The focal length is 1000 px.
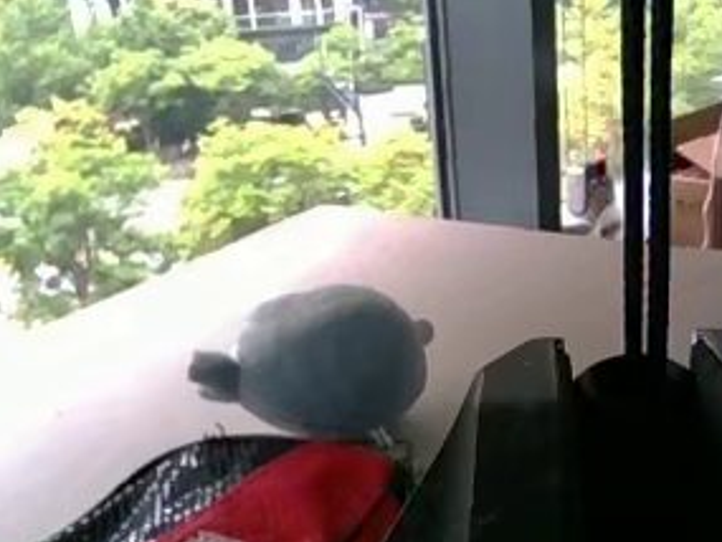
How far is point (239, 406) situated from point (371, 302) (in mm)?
78

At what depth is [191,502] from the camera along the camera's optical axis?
0.353 meters

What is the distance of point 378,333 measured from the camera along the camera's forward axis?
406 mm

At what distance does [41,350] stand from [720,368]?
50.3cm

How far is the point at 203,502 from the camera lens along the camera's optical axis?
351mm

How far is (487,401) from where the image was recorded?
0.262 ft

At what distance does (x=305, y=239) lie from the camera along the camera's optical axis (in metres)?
0.700

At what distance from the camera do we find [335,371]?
1.310 feet

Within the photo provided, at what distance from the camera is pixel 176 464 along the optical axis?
37.8 cm

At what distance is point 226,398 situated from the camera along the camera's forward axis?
42.0 centimetres

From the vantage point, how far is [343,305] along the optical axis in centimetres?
40.6

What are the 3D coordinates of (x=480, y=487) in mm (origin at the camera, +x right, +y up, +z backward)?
(8, -15, -69)

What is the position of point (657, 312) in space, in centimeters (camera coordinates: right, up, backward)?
(2.7, -0.4, -9.1)

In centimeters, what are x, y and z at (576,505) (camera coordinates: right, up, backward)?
(1.4, -1.6, -6.6)
